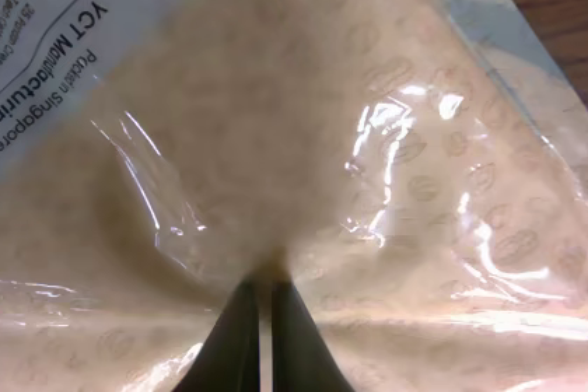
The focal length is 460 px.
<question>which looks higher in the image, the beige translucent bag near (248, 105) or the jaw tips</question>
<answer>The beige translucent bag near (248, 105).</answer>
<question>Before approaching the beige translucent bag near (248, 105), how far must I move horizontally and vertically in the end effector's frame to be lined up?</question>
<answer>4 millimeters left and 39 millimeters up.</answer>
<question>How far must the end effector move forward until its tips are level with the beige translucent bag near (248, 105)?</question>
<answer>Approx. 14 millimeters.</answer>
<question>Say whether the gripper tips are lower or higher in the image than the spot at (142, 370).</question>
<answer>Higher.</answer>
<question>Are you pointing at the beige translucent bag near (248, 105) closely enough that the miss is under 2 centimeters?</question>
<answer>Nope.</answer>
